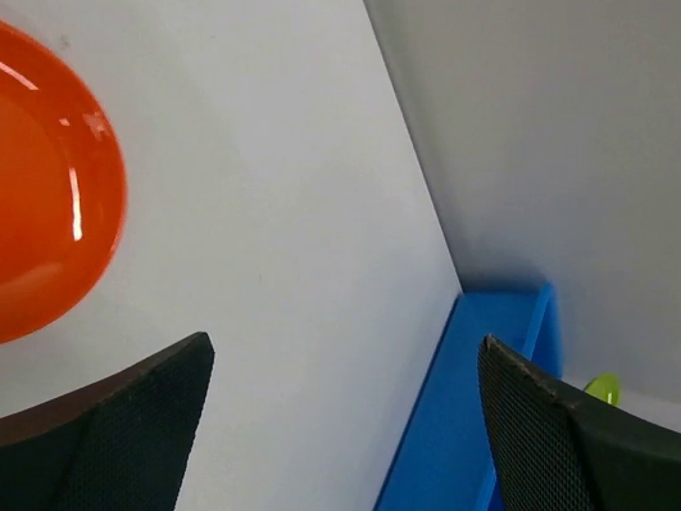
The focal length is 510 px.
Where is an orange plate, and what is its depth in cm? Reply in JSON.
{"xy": [37, 173], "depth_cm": 25.4}
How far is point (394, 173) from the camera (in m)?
0.60
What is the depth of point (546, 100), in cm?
53.1
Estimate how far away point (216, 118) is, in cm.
35.7
